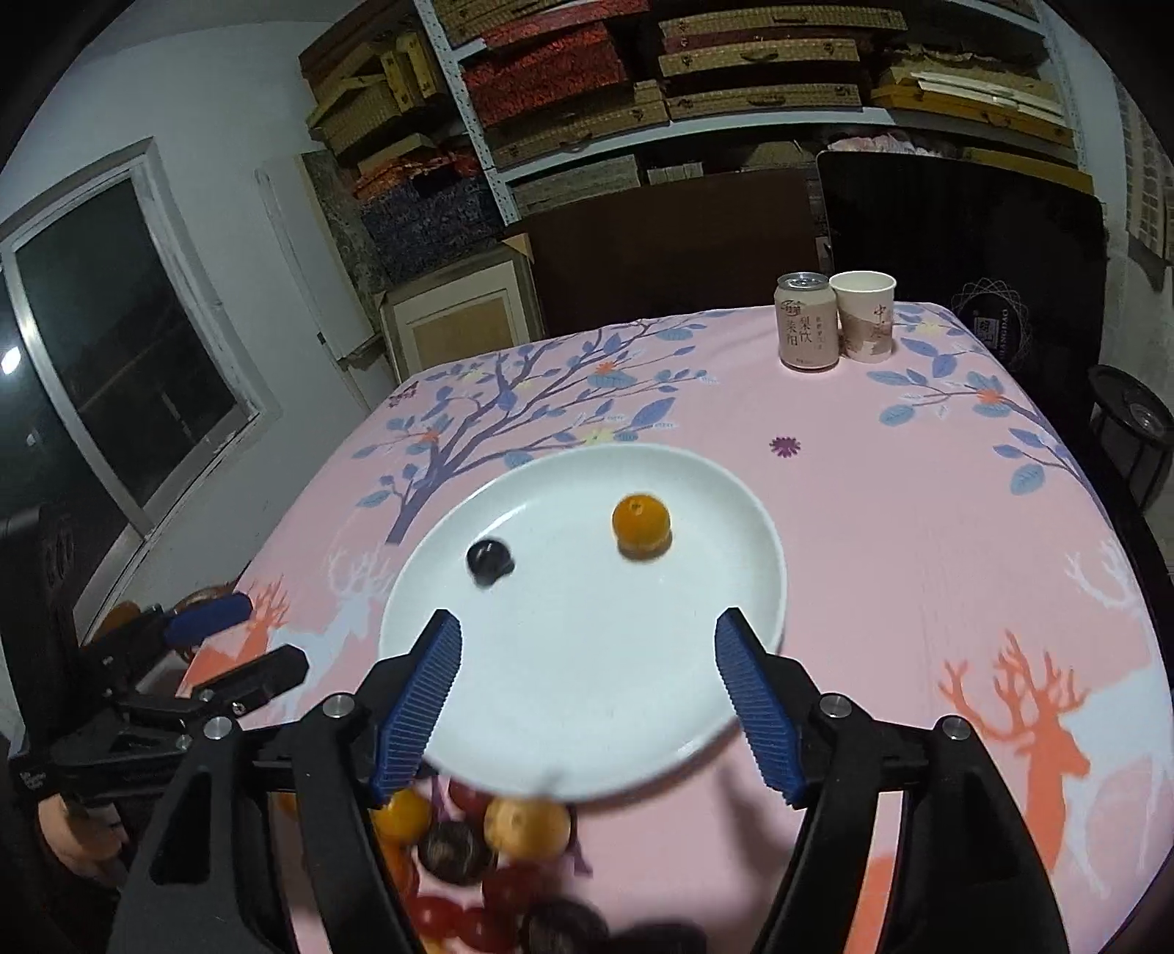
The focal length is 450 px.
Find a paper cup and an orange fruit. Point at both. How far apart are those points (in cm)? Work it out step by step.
Paper cup: pixel (866, 316), depth ~ 35.5 cm
Orange fruit: pixel (640, 522), depth ~ 27.7 cm
Difference in the image plane ~ 30.7 cm
Depth difference = 35.5 - 27.7 = 7.8 cm
Distance = sqrt(difference in the image plane**2 + depth difference**2) = sqrt(30.7**2 + 7.8**2) = 31.7 cm
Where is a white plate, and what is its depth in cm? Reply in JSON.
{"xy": [588, 661], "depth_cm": 25.1}
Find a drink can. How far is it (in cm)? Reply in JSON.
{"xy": [808, 321], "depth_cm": 37.3}
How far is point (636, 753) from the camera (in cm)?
19.2
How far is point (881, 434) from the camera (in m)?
0.32
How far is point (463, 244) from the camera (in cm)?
134.8
